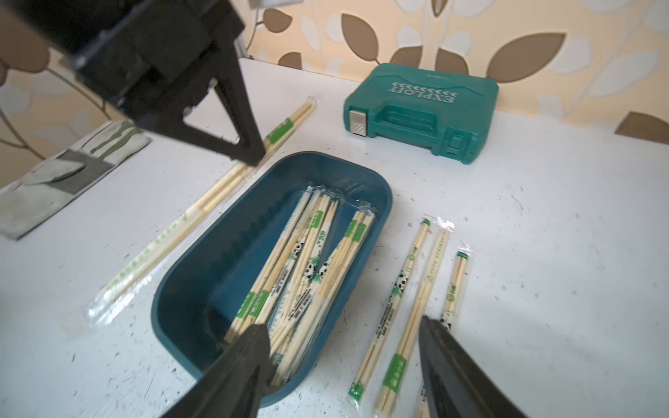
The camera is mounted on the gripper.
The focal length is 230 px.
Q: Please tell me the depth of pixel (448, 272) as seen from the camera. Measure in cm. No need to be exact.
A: approx. 28 cm
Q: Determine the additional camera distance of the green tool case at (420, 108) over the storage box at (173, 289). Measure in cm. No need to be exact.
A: approx. 17 cm
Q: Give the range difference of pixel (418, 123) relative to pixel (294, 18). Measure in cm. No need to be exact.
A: approx. -19 cm
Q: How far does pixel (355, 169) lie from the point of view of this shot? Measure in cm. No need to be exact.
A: approx. 30 cm
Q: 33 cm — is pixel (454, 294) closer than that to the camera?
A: yep
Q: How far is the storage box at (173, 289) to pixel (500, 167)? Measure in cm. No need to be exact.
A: approx. 47 cm
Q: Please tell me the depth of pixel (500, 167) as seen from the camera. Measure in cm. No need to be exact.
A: approx. 38 cm
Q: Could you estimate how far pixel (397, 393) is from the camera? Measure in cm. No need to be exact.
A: approx. 21 cm
